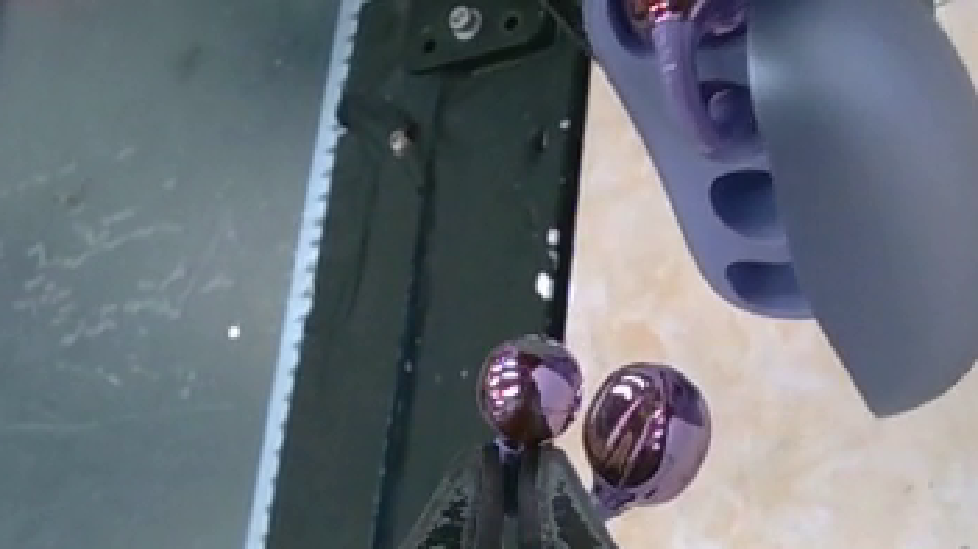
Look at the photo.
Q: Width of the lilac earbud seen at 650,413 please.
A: 16 millimetres
